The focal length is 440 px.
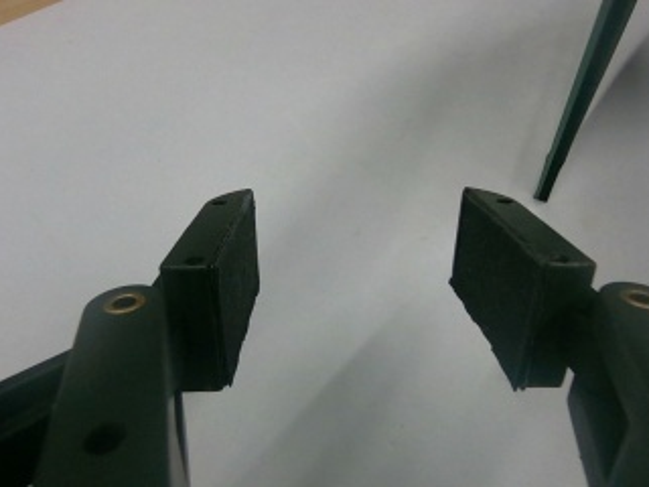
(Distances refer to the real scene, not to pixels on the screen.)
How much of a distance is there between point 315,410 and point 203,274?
74mm

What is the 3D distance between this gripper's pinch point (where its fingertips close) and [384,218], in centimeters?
7.0

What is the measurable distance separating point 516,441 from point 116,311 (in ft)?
0.368

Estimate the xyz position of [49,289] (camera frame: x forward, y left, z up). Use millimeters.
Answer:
(160, 99, -16)

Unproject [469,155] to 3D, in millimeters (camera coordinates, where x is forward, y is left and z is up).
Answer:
(196, -65, 40)

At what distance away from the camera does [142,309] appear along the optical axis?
72 millimetres

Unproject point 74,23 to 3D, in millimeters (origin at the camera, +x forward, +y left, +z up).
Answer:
(280, 159, 140)

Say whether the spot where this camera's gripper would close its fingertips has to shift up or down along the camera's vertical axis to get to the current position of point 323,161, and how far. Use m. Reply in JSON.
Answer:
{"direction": "up", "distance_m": 0.032}

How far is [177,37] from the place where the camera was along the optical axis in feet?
0.867

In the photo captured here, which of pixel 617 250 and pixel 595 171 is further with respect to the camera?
pixel 595 171

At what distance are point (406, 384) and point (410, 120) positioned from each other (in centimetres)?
12.8

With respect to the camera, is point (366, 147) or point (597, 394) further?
point (366, 147)

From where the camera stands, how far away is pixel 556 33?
0.837 ft

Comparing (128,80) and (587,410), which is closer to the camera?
(587,410)

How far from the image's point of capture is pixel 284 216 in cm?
17.7

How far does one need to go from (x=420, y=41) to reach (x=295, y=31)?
0.075 meters

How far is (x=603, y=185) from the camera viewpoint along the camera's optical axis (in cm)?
18.3

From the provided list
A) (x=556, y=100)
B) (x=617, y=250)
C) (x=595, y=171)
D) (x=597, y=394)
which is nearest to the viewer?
(x=597, y=394)

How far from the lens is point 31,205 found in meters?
0.185

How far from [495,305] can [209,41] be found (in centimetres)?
23.9

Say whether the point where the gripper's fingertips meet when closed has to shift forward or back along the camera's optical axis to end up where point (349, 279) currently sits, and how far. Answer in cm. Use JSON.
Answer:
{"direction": "forward", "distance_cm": 5.1}

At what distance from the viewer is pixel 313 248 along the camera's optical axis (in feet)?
0.548

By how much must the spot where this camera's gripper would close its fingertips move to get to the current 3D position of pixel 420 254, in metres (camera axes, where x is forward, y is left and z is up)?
(0.057, -0.030, -0.009)

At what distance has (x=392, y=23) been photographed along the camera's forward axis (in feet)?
0.875

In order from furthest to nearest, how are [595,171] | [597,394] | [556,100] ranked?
[556,100] → [595,171] → [597,394]

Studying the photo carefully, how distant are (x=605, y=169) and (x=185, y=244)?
0.185 meters

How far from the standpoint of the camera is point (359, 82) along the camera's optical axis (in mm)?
230
